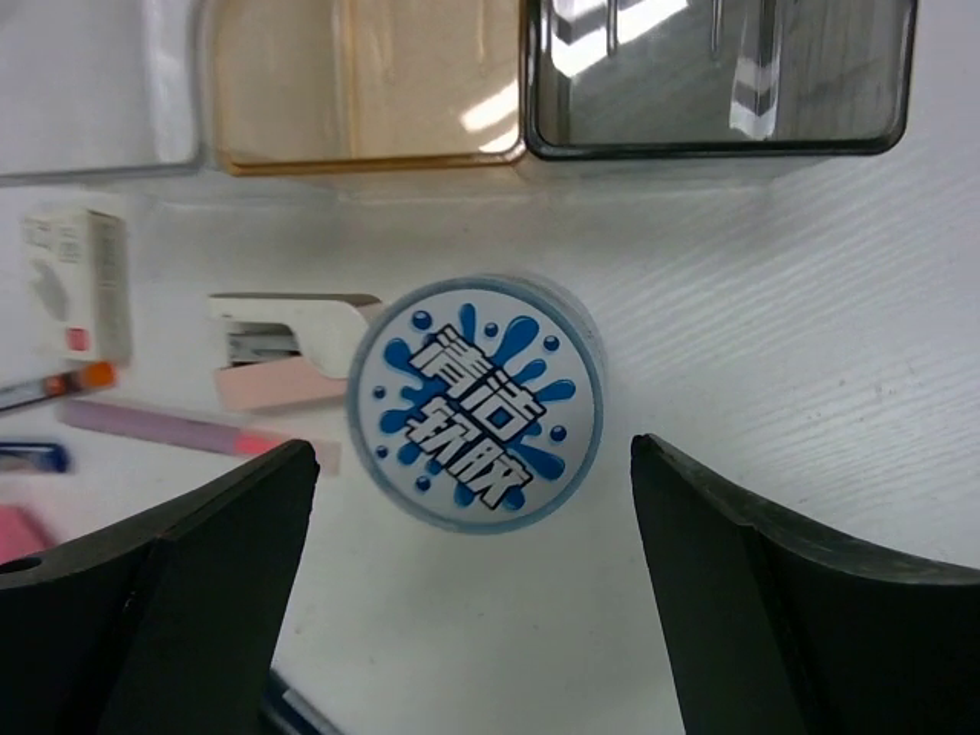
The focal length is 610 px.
Which has the larger distance to the camera, the blue-and-white lid or the purple pen? -> The purple pen
The small eraser box length? -> 5.7 cm
Looking at this photo, what's the depth of the pink-white stapler? -> 20.2 cm
